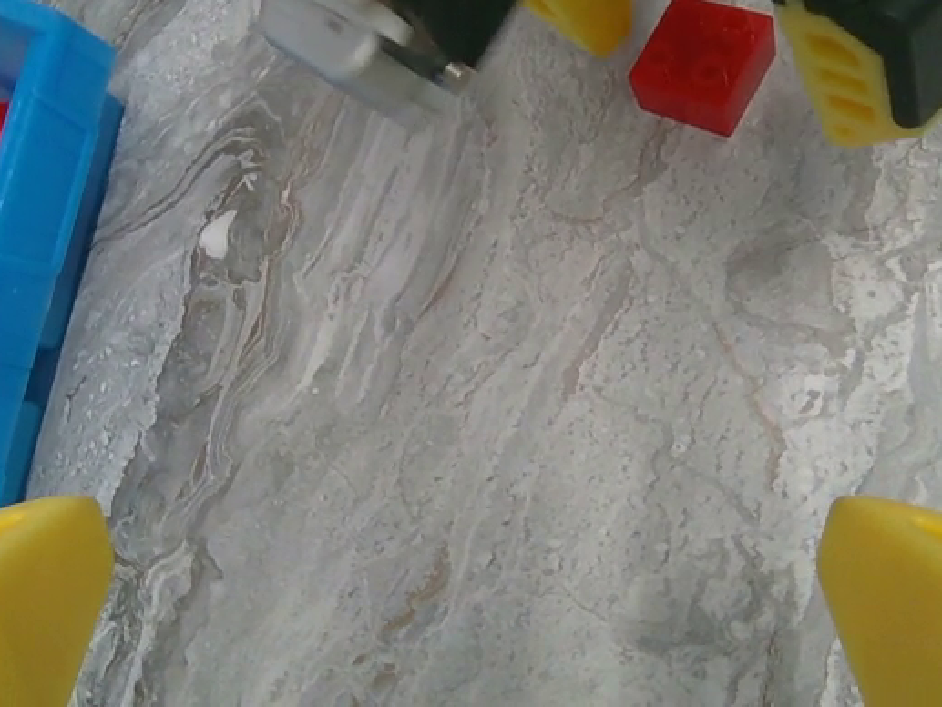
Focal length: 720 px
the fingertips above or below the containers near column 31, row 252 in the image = Below
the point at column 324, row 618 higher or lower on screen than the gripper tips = Lower
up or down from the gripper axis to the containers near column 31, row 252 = Down
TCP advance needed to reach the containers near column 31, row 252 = 20 centimeters
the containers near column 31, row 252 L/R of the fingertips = Left
